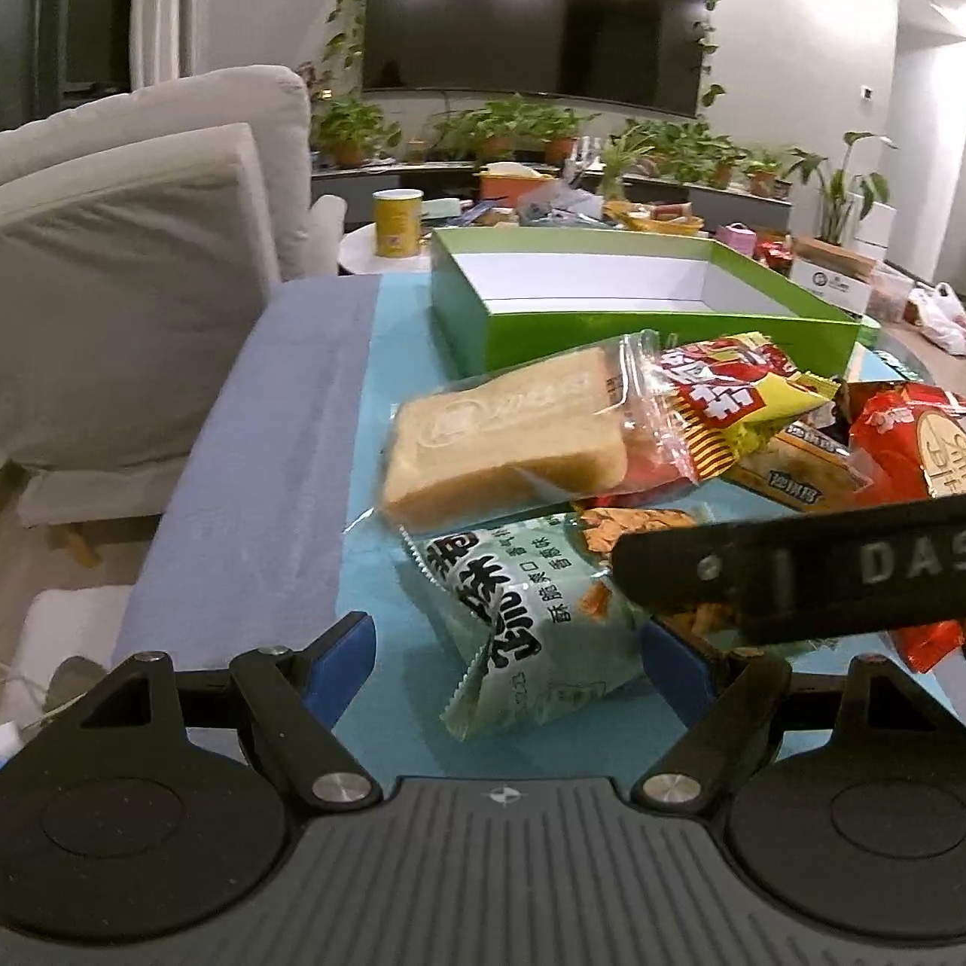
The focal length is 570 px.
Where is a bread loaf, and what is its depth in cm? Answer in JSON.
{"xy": [523, 440], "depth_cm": 22.5}
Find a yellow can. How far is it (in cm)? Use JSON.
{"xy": [397, 209], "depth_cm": 86.7}
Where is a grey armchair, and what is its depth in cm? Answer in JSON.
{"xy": [92, 260], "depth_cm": 40.7}
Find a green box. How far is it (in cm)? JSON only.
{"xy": [514, 294], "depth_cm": 47.6}
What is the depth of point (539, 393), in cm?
24.3
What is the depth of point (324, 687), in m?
0.10
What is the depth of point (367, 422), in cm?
31.8
